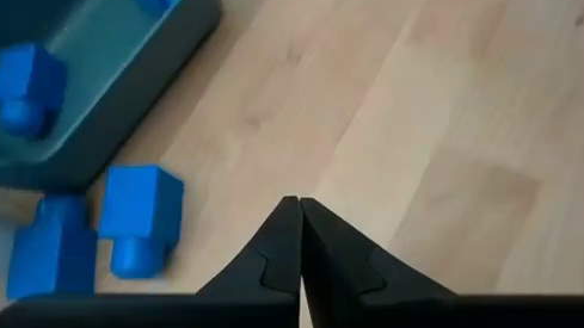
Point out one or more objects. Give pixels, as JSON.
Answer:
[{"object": "teal plastic bin", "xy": [115, 66]}]

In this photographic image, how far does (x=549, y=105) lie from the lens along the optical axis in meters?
0.21

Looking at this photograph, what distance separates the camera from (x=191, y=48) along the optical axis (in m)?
0.24

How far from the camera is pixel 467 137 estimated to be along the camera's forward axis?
0.21 m

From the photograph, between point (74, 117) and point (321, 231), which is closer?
point (321, 231)

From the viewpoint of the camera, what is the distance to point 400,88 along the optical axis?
0.23m

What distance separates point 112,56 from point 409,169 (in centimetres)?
21.9

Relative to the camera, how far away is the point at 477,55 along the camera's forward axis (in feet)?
0.73

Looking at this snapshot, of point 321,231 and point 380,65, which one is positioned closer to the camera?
point 321,231

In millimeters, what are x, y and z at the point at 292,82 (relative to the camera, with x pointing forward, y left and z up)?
(240, 1, 51)

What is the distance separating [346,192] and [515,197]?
8.0cm

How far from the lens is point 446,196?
0.663 feet

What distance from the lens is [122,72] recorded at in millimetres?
196

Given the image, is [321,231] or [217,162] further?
[217,162]

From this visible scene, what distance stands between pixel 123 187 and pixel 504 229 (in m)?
0.19

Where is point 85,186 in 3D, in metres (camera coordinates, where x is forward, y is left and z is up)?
(0.235, 0.131, -0.014)

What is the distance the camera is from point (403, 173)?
0.688ft

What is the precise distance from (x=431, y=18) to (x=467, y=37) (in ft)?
0.08
